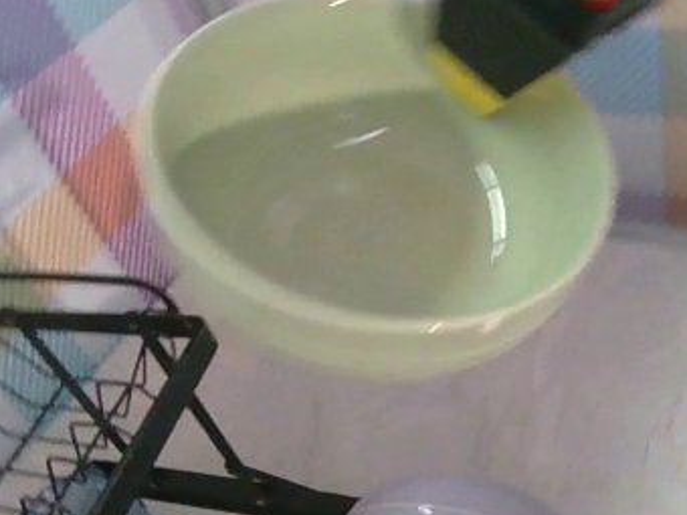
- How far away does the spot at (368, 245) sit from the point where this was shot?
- 316 mm
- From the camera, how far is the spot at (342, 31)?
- 309 mm
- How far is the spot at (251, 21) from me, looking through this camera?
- 293 mm
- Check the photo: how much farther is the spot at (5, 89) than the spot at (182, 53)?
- 435 mm
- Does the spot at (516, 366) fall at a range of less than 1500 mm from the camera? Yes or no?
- yes
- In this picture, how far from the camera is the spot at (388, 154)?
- 328 mm
